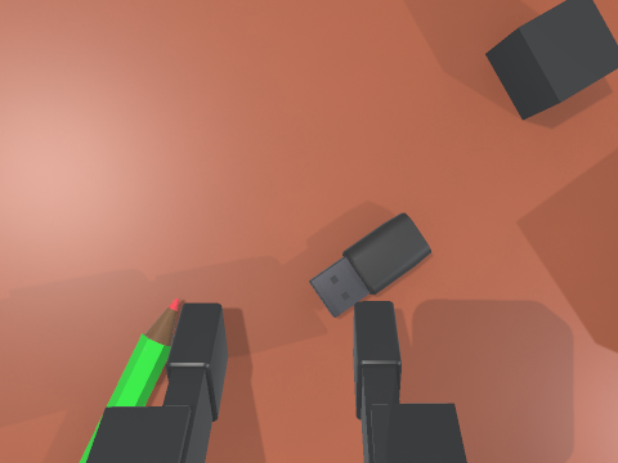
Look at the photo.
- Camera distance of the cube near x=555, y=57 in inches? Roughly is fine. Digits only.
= 7
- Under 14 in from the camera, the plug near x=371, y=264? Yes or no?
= yes
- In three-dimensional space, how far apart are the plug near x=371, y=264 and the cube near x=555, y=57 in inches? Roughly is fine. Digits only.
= 3
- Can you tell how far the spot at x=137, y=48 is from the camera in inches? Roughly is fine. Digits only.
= 7
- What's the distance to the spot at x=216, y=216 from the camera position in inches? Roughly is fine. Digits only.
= 7
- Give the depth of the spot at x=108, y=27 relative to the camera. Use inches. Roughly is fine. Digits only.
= 7
